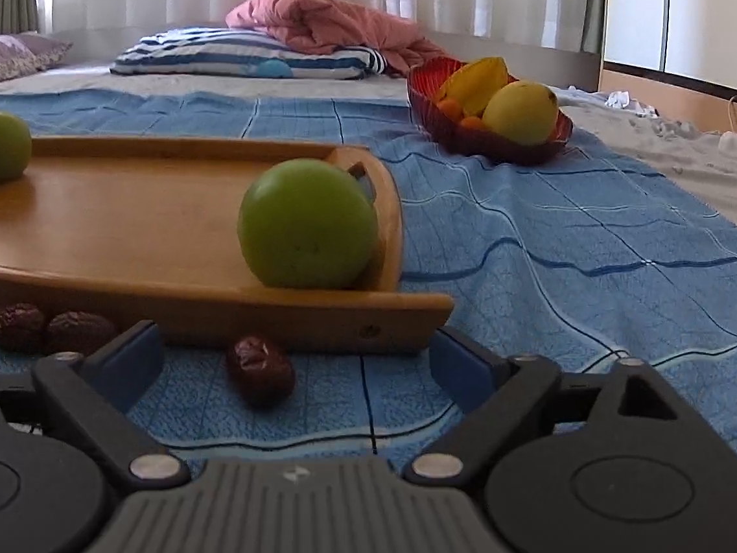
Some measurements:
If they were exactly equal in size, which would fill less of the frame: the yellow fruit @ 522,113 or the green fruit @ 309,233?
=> the yellow fruit
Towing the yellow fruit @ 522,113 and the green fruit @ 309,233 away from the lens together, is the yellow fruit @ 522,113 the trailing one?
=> no
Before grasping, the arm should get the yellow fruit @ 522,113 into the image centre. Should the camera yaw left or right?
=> right
